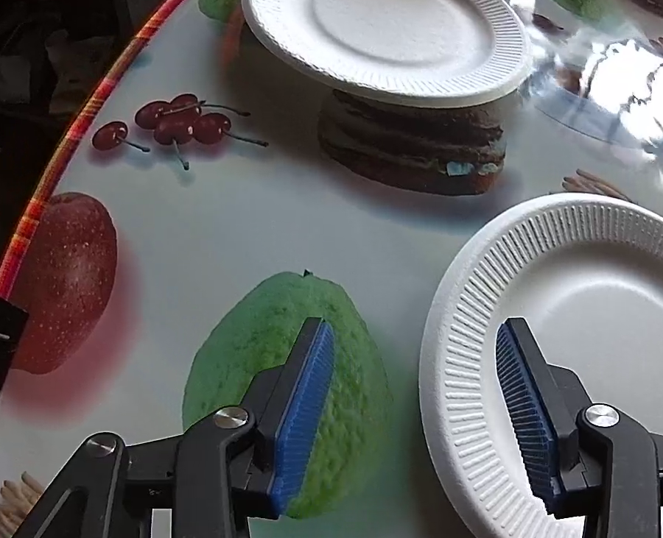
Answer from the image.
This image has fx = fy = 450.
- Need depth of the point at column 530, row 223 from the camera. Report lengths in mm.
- 178 mm
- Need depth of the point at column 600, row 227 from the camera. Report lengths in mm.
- 183 mm
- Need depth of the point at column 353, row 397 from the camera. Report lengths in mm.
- 159 mm
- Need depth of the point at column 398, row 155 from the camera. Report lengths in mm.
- 202 mm
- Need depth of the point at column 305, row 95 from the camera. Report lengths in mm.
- 211 mm
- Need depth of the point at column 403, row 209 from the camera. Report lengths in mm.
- 191 mm
